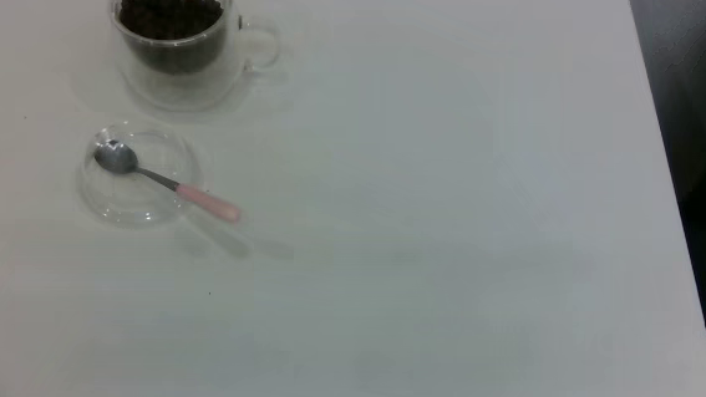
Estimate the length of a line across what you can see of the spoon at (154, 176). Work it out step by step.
Physical size ≈ 11.8 cm
Edges: (98, 148), (239, 218)
Size in pixels = sqrt((239 - 98)^2 + (218 - 148)^2) = 157 px
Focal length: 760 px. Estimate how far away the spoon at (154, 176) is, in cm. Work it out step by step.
Distance = focal length * physical size / size in pixels = 760 * 11.8 / 157 = 57.1 cm
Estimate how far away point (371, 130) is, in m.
0.575
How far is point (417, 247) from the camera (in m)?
0.529
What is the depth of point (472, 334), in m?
0.499
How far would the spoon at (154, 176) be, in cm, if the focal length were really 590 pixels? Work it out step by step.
Distance = focal length * physical size / size in pixels = 590 * 11.8 / 157 = 44.3 cm
